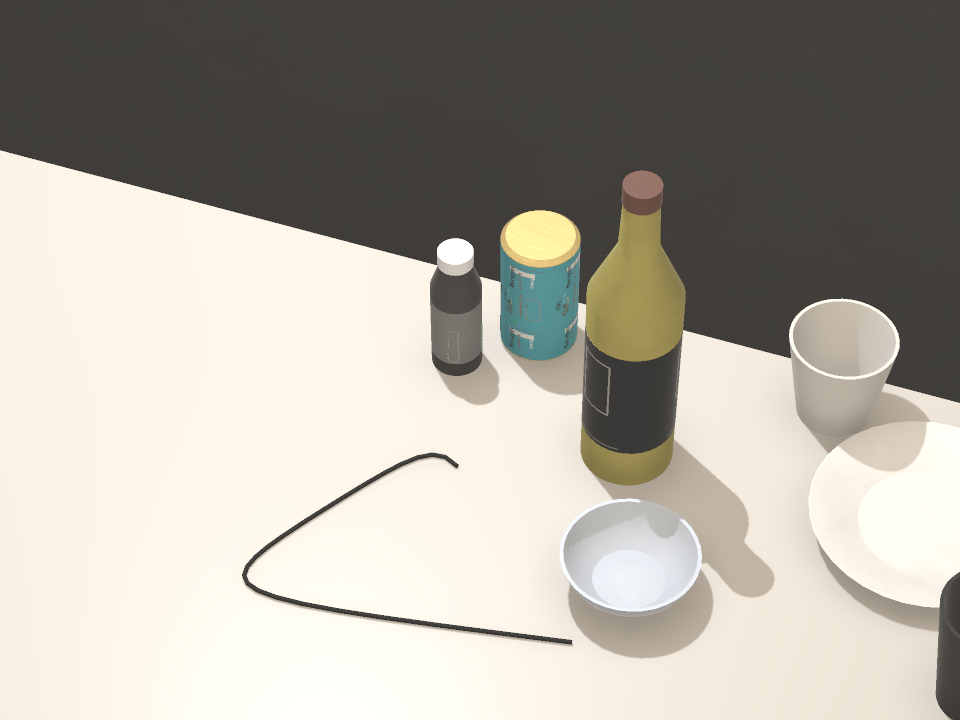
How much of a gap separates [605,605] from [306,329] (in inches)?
15.99

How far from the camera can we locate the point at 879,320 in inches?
78.88

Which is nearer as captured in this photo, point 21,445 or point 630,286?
point 630,286

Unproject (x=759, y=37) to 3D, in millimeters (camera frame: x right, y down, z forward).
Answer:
(264, -305, 2317)

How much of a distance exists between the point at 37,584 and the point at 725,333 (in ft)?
3.115

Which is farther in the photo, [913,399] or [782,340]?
[782,340]

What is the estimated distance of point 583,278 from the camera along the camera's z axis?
2.642m

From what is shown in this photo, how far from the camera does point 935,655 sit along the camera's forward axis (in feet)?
6.158

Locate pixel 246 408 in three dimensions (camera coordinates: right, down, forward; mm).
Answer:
(-195, 41, 2049)

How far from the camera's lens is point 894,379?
8.469 ft

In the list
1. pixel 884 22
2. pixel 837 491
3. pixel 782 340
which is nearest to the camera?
pixel 837 491

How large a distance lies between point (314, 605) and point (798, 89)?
764mm

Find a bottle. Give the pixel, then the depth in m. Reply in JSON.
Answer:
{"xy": [633, 346], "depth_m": 1.868}

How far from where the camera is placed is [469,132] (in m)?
2.545

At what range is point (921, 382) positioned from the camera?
8.432ft

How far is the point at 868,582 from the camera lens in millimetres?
1902

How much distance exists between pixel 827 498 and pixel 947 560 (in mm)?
106

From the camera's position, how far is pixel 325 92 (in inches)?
101.54
